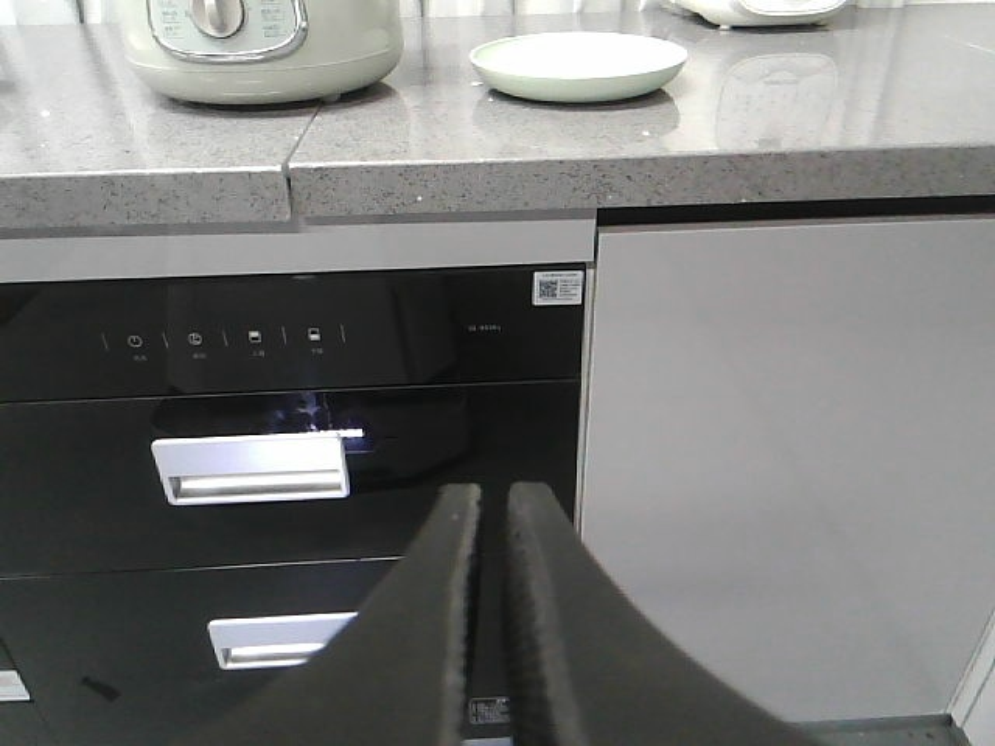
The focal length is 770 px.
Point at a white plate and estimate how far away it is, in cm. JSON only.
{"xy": [576, 66], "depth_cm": 75.9}
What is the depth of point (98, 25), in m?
1.040
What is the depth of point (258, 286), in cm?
60.0
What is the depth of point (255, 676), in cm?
85.5
